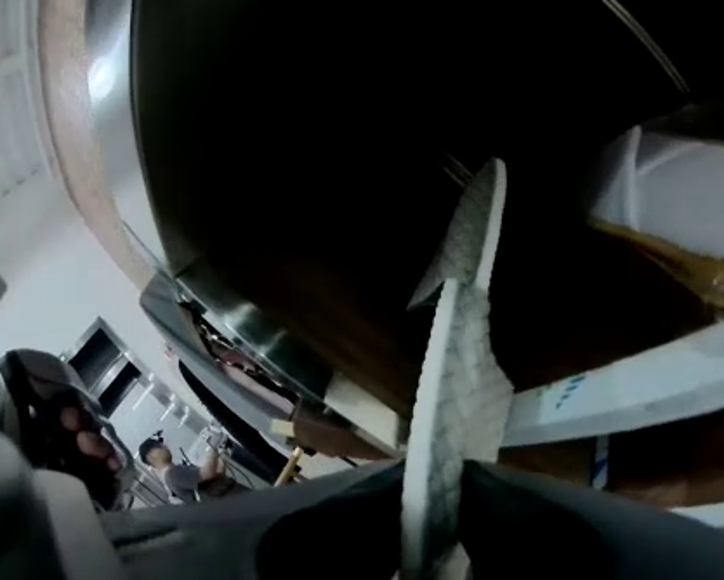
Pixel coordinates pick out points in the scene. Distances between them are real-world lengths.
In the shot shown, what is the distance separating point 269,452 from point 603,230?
1.081 m

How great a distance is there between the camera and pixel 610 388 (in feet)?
0.249

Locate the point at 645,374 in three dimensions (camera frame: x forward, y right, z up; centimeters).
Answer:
(6.2, 11.1, -3.0)

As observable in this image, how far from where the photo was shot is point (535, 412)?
0.109 metres

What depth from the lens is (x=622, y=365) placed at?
7.4 cm

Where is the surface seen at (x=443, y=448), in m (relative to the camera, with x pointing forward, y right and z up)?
(0.083, 0.028, -0.059)

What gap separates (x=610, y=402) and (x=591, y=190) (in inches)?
7.16

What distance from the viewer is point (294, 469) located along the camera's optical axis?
78.6cm

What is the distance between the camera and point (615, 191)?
123 millimetres

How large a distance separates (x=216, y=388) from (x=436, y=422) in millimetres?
597

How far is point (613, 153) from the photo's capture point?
0.427ft

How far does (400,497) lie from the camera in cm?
7.7

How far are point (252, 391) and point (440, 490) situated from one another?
532mm

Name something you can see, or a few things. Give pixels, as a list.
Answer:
- slipper (450, 391)

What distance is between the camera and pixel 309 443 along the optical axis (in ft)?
0.803
